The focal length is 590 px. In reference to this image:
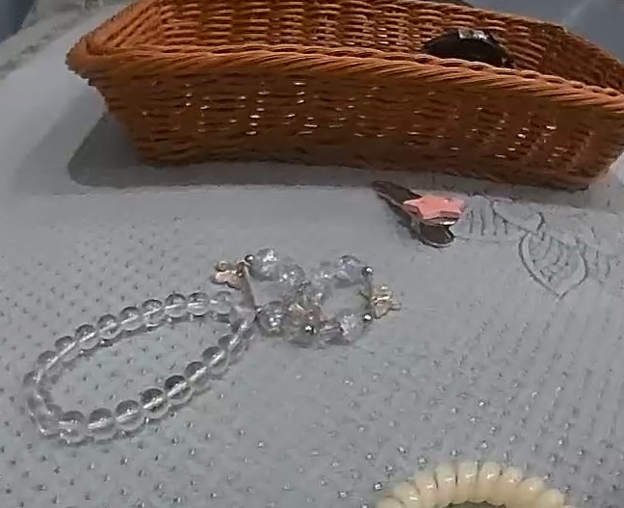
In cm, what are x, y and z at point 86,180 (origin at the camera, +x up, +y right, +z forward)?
(4.0, -10.9, 27.3)

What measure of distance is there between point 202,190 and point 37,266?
81 mm

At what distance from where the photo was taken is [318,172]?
279 millimetres

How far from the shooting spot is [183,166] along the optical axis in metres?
0.28

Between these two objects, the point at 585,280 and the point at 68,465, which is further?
the point at 585,280

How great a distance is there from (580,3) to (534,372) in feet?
2.14

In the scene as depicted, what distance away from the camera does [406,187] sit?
0.883 ft

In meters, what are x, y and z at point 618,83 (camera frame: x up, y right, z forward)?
(0.109, 0.170, 0.305)

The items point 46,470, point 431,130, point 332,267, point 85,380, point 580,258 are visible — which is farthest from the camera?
point 431,130

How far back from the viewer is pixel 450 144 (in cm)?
27.4

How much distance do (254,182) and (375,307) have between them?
10.1 cm

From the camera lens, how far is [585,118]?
0.815 ft

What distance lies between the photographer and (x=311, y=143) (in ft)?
0.90

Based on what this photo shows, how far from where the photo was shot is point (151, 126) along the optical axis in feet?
0.87

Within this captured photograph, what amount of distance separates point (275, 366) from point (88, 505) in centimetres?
6.6

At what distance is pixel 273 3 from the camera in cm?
38.6

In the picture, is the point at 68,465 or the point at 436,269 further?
the point at 436,269

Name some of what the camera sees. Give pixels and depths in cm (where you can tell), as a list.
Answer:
- wicker basket (347, 93): 24.8 cm
- clear bead bracelet (136, 368)
- pink star hair clip (428, 211): 22.6 cm
